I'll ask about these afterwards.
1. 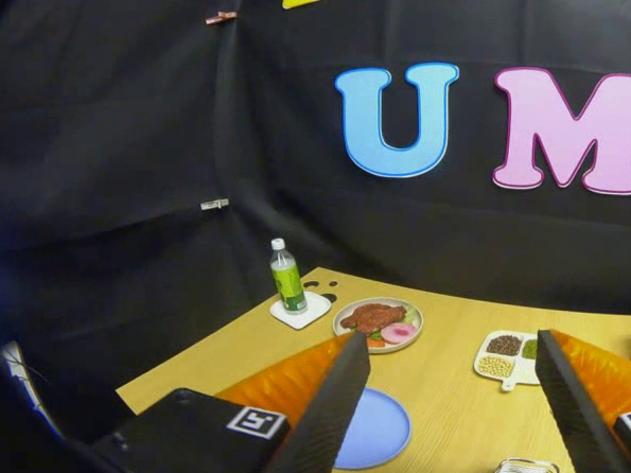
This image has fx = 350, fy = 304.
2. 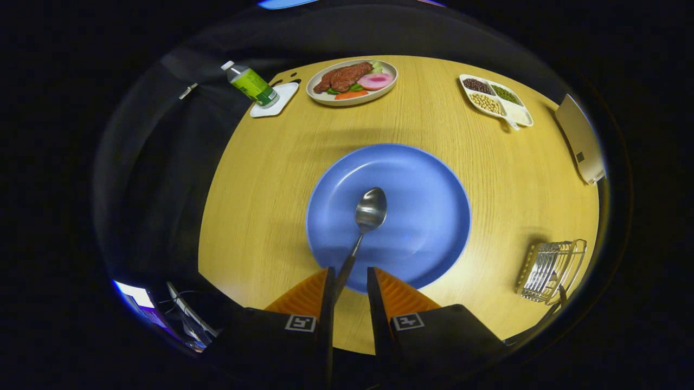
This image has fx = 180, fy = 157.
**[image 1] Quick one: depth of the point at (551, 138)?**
I'd say 59.1 cm.

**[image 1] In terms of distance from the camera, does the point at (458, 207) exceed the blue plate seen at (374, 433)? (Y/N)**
Y

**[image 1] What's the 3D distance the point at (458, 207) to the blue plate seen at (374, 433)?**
It's about 62.1 cm.

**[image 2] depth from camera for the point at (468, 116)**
It's 22.4 cm away.

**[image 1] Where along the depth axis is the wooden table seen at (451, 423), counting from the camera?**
Close to 45.8 cm.

